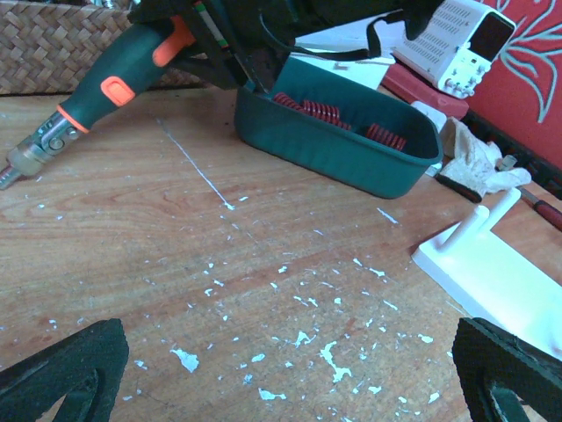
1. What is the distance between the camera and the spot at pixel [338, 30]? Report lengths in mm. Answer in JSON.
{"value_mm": 498}
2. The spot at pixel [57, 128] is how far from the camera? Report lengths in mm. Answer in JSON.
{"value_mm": 248}
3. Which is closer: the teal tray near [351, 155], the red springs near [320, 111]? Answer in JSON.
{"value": "teal tray"}
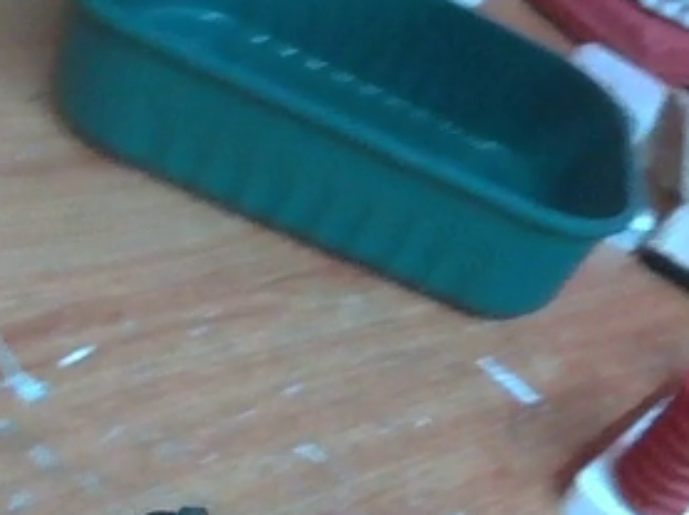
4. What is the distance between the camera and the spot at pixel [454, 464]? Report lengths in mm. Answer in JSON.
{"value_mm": 330}
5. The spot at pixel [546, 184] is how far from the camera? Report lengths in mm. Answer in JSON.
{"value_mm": 476}
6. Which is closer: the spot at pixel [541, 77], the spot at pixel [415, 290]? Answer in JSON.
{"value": "spot at pixel [415, 290]"}
